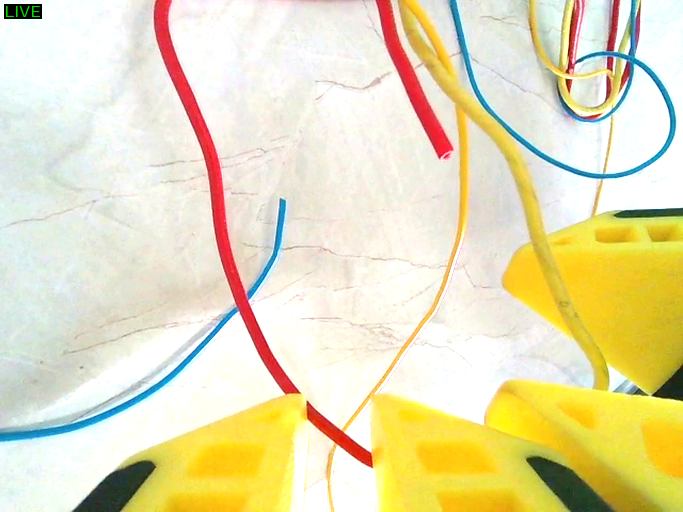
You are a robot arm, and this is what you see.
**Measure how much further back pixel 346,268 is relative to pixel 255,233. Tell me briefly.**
2.3 cm, approximately.

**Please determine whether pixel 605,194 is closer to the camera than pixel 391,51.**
No.

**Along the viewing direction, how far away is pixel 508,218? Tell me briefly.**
Somewhere near 19.7 cm.

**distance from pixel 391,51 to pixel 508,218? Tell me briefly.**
Around 10.3 cm, point to point.

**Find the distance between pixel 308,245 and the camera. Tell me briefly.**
13.3 cm, roughly.

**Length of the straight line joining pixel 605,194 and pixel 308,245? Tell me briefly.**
Around 21.6 cm.

